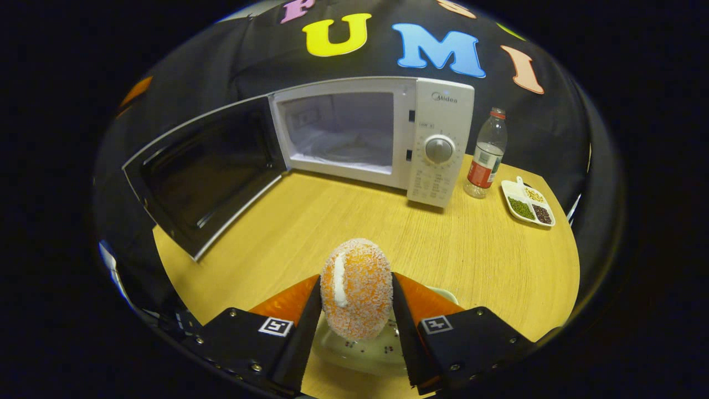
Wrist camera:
Which object lies further away from the lens, the spot at <484, 295> or the wooden table at <487, 255>?
wooden table at <487, 255>
From where this photo was taken, how far away is the orange sugar-crusted bun at <356, 288> (millimeters)? Just the number.
105
what is distance of the white microwave at <437, 143> to the camera
Measure in millimeters. Just the number.
214
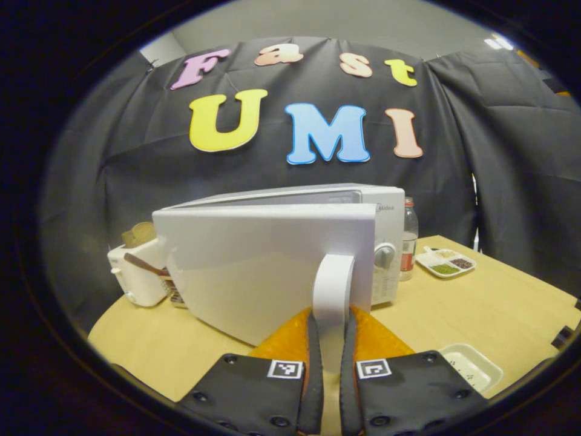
Which object lies further away from the lens, the white door handle at <332, 290> or the microwave oven at <386, 242>?
microwave oven
From where this photo was taken, how far away is the spot at <490, 190> (millimeters)? Just the number.
553
what is distance of the spot at <458, 267> to the camera
Measure in millimeters. Just the number.
386
